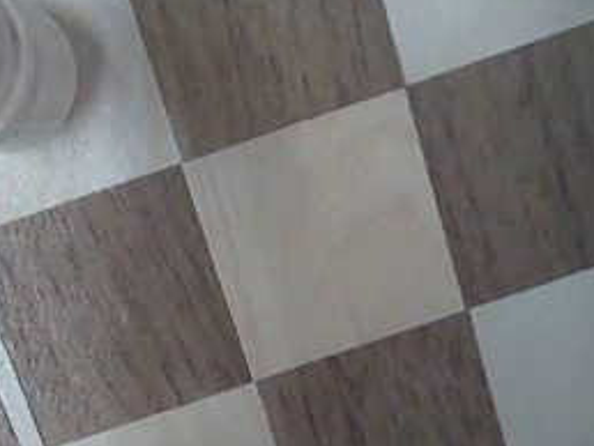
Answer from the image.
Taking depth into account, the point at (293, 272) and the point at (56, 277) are 3.1 cm apart.
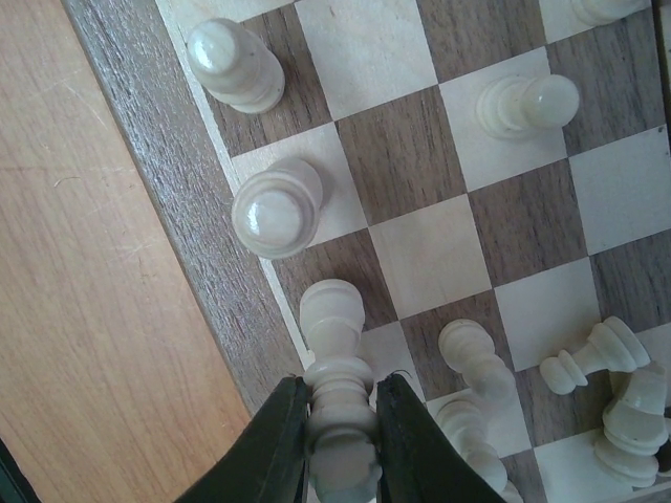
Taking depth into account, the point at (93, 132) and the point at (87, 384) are 9.3 cm apart.
